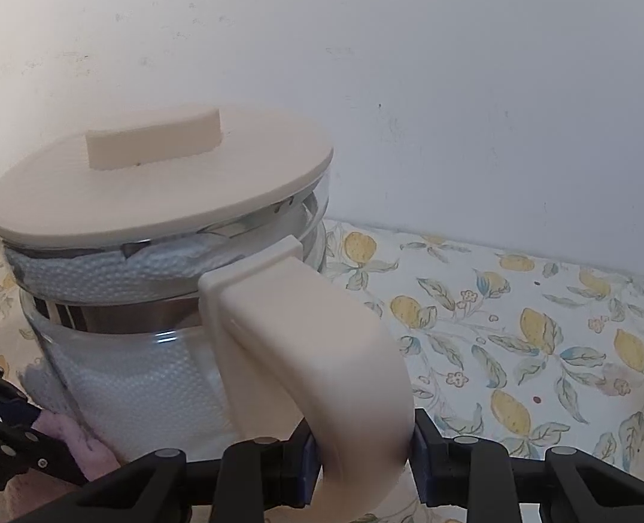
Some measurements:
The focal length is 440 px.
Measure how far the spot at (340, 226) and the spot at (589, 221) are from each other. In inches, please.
~10.9 inches
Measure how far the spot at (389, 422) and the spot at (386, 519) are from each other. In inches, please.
~5.9 inches
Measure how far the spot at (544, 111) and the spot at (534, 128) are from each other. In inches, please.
~0.8 inches
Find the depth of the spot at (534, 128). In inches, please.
~15.5 inches
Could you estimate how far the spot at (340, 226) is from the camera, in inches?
~19.0 inches
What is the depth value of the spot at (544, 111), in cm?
~38.2 centimetres
